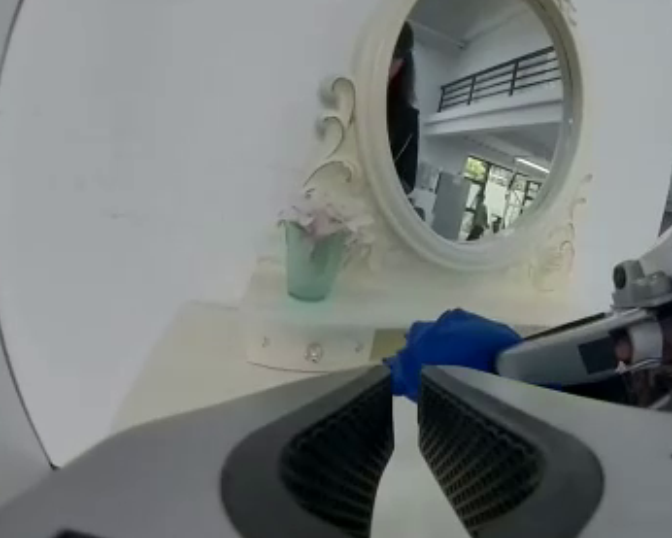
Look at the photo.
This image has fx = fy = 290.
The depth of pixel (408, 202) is 47 cm.
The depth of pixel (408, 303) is 47 cm.
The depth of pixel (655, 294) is 11 cm.
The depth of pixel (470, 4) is 37 cm.
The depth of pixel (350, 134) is 42 cm.
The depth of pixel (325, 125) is 42 cm.
